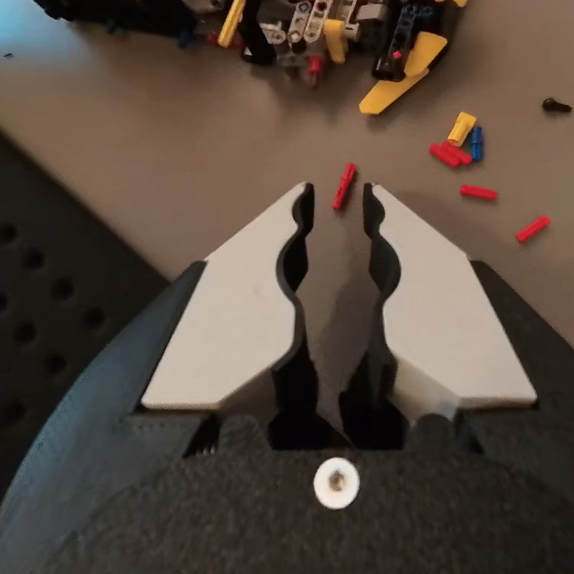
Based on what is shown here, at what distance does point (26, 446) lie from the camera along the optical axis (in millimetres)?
180

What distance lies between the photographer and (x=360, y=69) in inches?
6.81

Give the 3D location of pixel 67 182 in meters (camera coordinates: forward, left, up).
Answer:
(0.216, 0.116, 0.060)

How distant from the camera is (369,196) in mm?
119

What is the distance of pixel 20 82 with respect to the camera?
0.23 metres

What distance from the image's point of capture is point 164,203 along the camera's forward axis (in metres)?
0.20

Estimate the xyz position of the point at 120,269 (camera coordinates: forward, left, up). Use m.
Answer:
(0.187, 0.074, 0.011)

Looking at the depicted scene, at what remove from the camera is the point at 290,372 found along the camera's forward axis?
75 millimetres

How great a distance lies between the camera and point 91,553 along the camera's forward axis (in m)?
0.05

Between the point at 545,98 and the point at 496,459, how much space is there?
0.17 metres

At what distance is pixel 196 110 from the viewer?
0.20m

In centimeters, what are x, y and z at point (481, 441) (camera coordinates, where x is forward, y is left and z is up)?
(5.9, -3.1, -2.4)

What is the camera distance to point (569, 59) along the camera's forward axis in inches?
5.64
